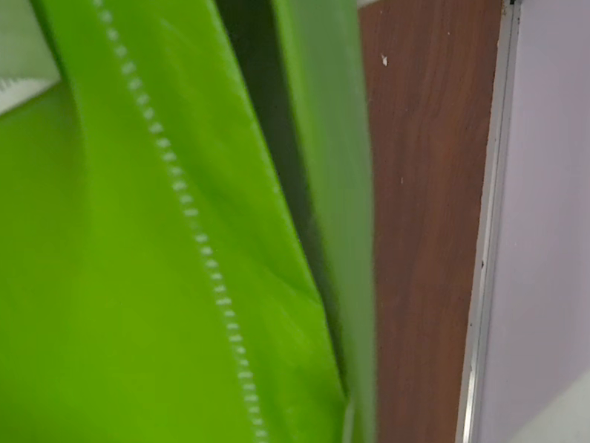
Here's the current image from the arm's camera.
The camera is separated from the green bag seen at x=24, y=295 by 10.2 cm.
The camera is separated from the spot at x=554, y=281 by 40.3 cm.
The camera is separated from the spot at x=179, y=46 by 7.6 cm.
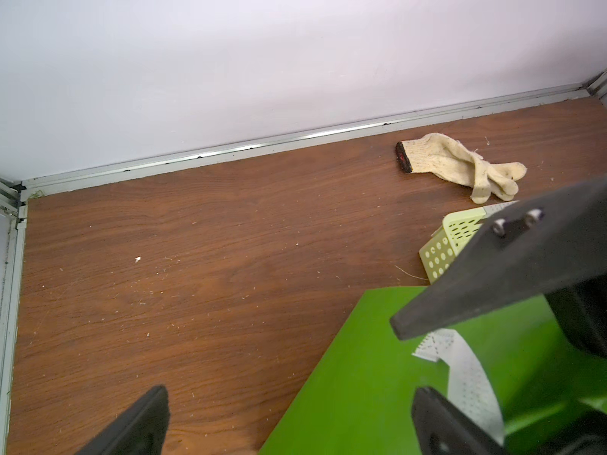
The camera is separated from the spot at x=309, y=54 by 38.3 cm.
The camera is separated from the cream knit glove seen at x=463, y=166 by 47.9 cm.
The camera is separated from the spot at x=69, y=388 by 28.7 cm.
